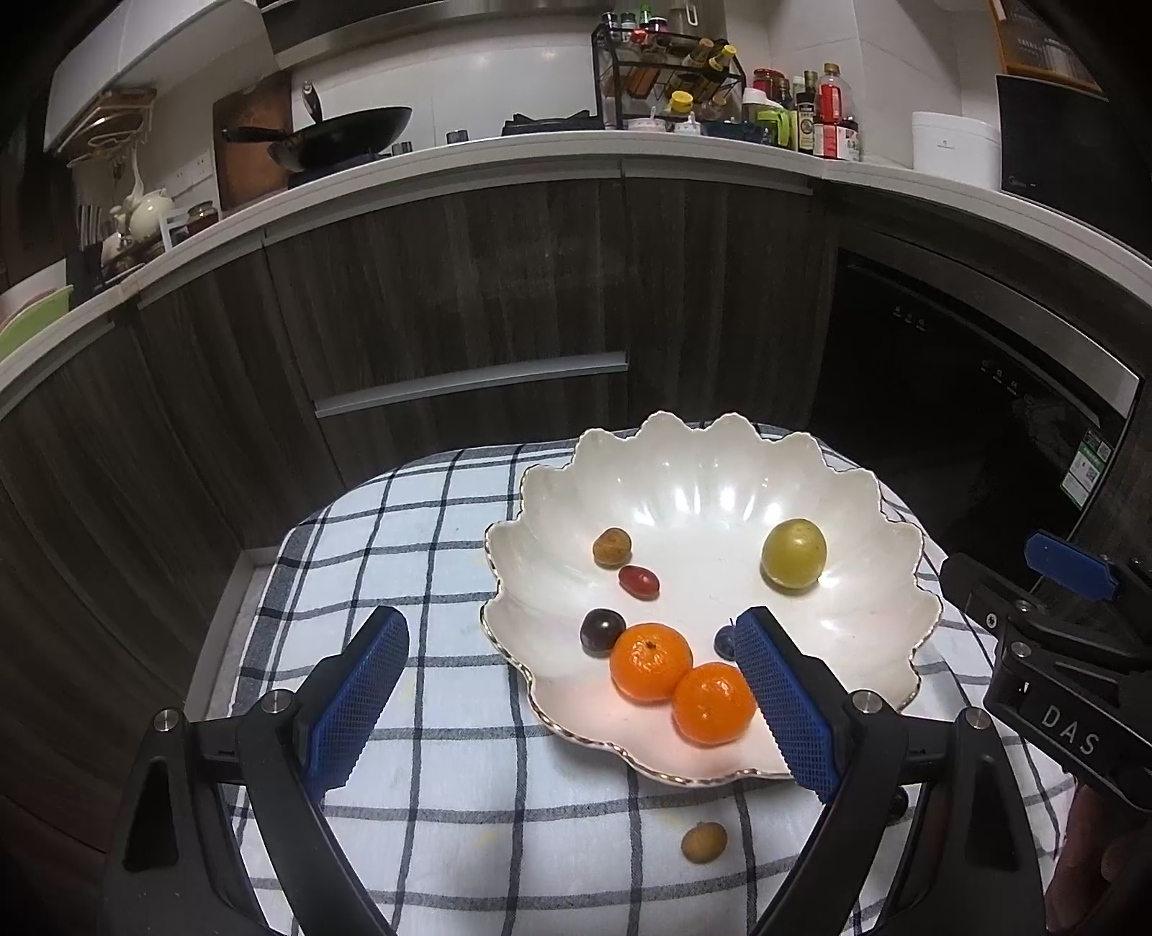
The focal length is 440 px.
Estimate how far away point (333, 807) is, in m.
0.183
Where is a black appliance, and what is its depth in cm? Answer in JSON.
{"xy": [906, 391], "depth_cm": 54.2}
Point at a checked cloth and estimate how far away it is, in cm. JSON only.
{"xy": [474, 824], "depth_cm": 18.6}
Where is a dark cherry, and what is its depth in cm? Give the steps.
Pixel: (602, 628)
Endpoints: (586, 652), (613, 610)
Span in pixels = √((613 - 586)² + (652 - 610)²) = 50 px
True span ≈ 3.1 cm
Depth = focal length × true span / span in pixels = 440 × 3.1 / 50 = 27.3 cm
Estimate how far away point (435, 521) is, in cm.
37.1
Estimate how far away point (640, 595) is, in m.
0.295
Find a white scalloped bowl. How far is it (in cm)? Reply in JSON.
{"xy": [698, 498], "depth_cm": 35.0}
